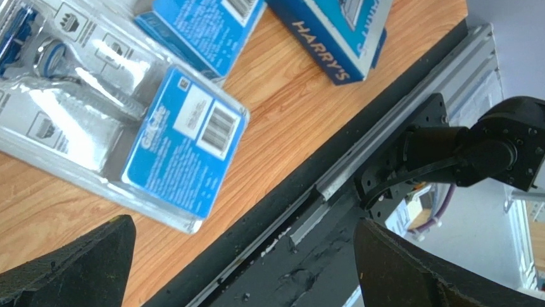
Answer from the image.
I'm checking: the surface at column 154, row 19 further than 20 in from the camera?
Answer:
Nope.
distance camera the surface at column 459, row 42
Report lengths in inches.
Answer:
Close to 25 in.
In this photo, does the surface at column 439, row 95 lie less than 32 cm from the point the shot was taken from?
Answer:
Nope.
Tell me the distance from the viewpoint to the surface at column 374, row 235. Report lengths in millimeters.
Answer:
Roughly 128 mm from the viewpoint.
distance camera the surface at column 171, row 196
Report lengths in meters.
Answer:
Around 0.25 m.
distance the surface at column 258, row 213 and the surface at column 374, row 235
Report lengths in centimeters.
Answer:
~22 cm
